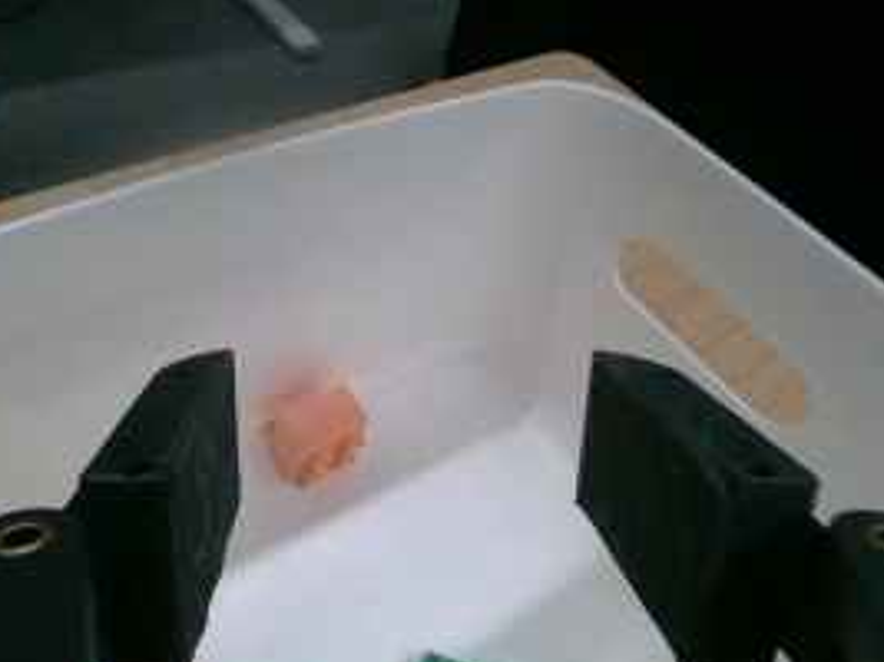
What's the grasp width for the pale pink plastic building brick located at (319, 425)?
a. 1.5 inches b. 2.9 inches
a. 1.5 inches

Checking: how far is the pale pink plastic building brick located at (319, 425) from my camera right now?
a. 10.9 inches b. 5.6 inches
a. 10.9 inches

